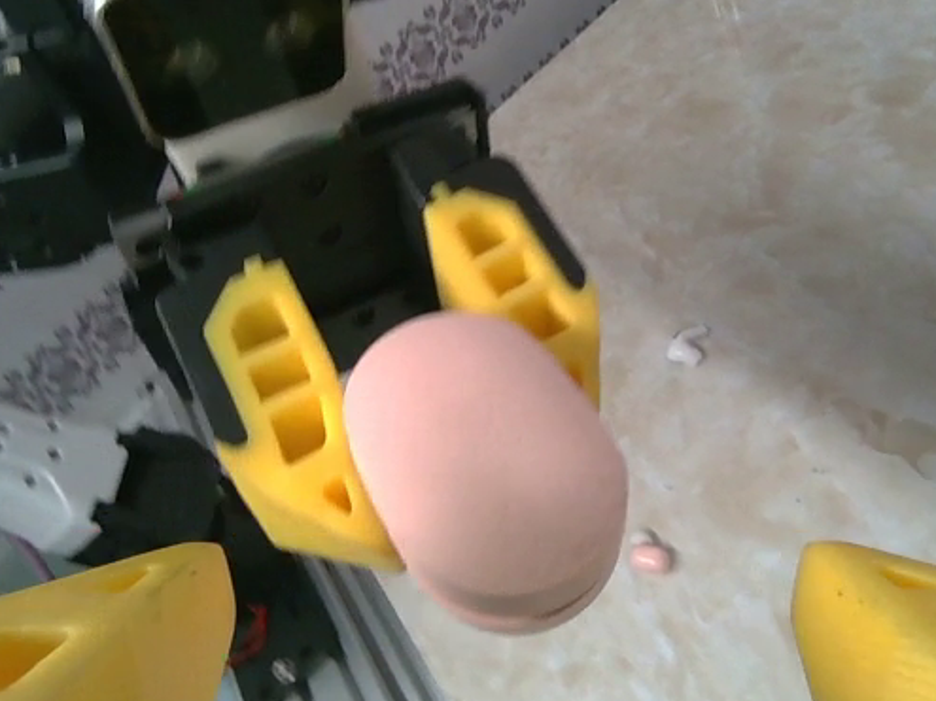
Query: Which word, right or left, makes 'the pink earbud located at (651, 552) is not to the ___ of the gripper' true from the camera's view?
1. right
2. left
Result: 2. left
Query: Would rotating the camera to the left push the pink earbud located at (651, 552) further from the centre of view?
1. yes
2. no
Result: 1. yes
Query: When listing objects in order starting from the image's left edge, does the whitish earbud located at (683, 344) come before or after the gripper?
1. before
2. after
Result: 2. after
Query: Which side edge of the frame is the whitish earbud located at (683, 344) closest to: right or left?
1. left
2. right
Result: 2. right
